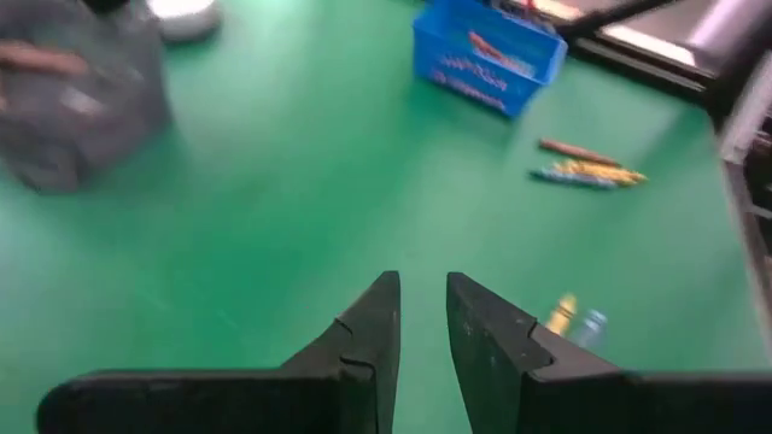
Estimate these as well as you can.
Which way should the gripper move sideways to line up with the yellow crayon at (567,301), left or right? Right
Comparing the gripper with the blue crayon at (548,175), is the gripper the one farther to the right? Yes or no? No
Say the robot moves its gripper 20cm forward in the direction it's pointing. Would the fingertips end up short of where they'd be level with the blue crayon at (548,175)? Yes or no? Yes
